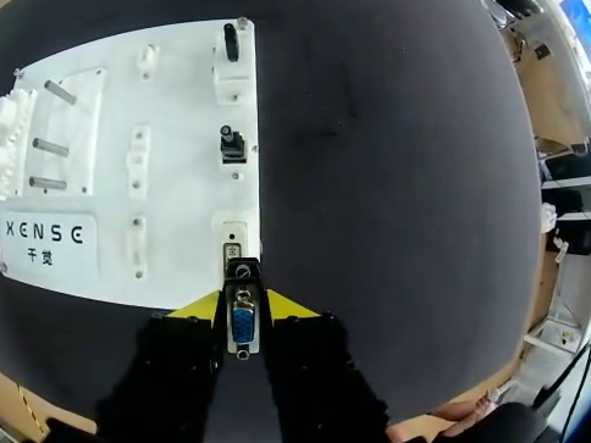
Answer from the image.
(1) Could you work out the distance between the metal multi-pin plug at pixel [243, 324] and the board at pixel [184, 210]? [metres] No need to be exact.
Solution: ~0.11 metres
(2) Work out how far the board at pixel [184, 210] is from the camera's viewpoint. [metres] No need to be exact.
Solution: ~0.18 metres
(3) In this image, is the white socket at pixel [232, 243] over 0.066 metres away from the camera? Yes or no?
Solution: Yes
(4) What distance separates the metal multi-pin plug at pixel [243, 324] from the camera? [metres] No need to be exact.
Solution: ~0.10 metres
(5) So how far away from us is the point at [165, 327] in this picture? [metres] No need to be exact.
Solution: ~0.07 metres
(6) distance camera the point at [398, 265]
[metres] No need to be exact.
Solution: ~0.22 metres
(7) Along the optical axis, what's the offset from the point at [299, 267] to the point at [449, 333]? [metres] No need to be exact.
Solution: ~0.04 metres
